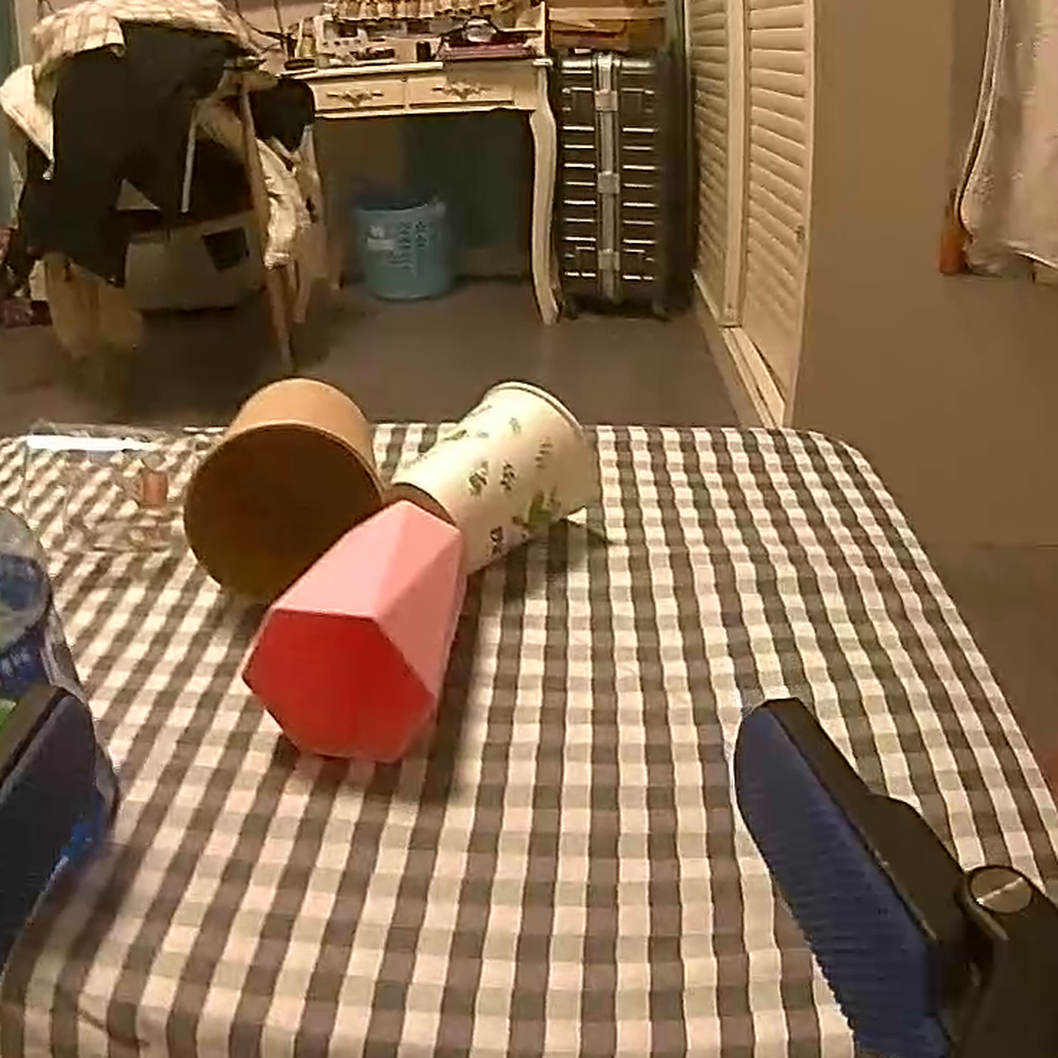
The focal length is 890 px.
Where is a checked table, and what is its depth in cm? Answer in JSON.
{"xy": [564, 873], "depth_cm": 24.6}
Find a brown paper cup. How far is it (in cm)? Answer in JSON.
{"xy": [283, 506], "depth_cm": 40.9}
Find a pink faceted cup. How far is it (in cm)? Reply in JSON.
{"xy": [362, 650], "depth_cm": 27.7}
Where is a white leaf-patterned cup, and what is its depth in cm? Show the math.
Pixel: (513, 470)
Opposite edges: (459, 420), (546, 525)
Apparent span = √((546 − 459)² + (525 − 420)²) = 136 px
True span ≈ 6.1 cm
Distance = focal length × true span / apparent span = 890 × 6.1 / 136 = 39.9 cm
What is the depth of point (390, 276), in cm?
255.6
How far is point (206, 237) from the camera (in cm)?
236.9
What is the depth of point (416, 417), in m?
1.837
